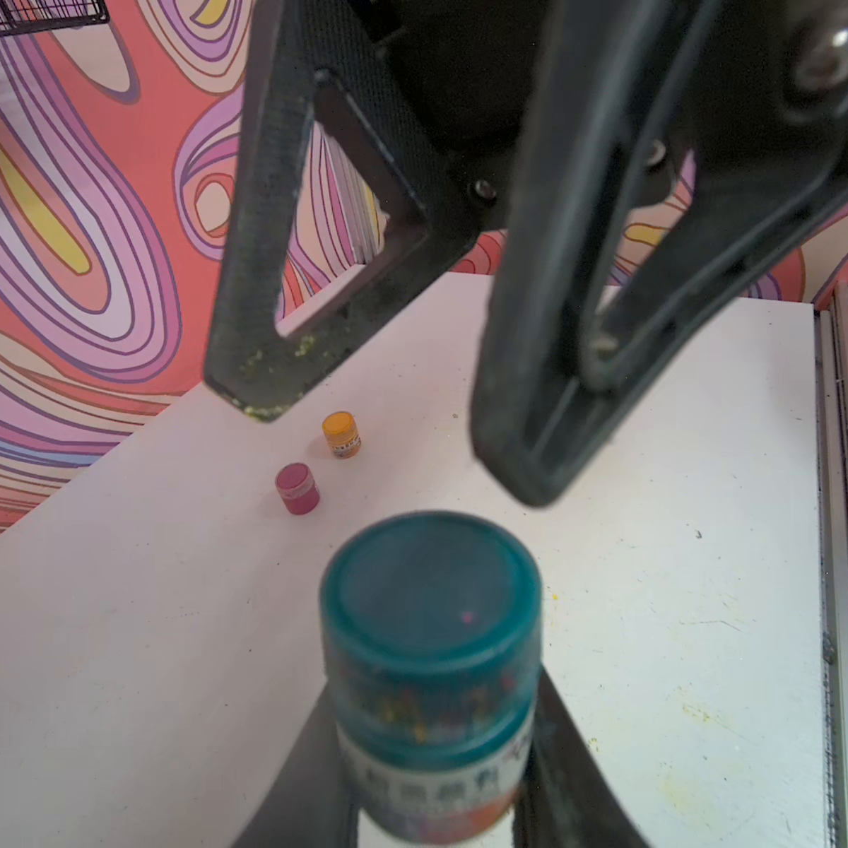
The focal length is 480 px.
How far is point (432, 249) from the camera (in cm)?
11.9
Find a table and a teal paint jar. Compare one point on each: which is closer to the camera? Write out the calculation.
Table: pixel (43, 661), depth ~ 37.8 cm
Teal paint jar: pixel (433, 741), depth ~ 6.1 cm
Depths: 6.1 < 37.8
Closer: teal paint jar
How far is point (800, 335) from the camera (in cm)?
52.4
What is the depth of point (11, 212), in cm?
47.9
